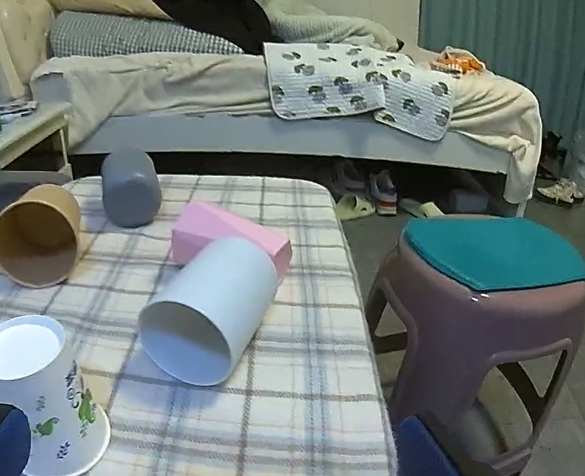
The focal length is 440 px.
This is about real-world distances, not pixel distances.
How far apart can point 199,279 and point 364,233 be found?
136.1 cm

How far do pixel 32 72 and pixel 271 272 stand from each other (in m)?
1.613

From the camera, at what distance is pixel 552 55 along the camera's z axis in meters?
2.824

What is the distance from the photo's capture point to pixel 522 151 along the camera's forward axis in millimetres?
1531

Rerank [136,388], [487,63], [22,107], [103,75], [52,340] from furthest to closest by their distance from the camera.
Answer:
[487,63] → [103,75] → [22,107] → [136,388] → [52,340]

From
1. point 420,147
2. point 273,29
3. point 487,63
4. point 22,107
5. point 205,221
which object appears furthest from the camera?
point 487,63

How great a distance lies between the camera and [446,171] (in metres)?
2.045

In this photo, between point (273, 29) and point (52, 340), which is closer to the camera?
point (52, 340)

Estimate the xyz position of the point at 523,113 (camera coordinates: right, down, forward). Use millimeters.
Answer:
(905, -490, 1499)

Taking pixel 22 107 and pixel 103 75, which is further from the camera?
pixel 103 75

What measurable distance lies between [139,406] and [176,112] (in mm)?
1349

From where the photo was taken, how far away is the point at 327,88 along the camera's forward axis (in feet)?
4.782

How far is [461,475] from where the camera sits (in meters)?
0.077

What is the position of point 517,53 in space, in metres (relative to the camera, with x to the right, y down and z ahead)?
(1.747, -1.401, 2.834)

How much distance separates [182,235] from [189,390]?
146mm

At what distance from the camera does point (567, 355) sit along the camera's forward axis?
0.562 metres

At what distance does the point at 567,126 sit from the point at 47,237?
12.471 ft

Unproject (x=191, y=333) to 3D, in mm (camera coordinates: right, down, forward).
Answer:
(-73, 69, 310)

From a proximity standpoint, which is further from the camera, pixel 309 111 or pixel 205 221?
pixel 309 111

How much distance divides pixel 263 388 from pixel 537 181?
248.4 centimetres

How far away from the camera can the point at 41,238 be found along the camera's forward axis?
1.389 ft

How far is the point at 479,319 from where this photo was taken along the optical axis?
1.654 feet

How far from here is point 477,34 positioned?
277.5 centimetres
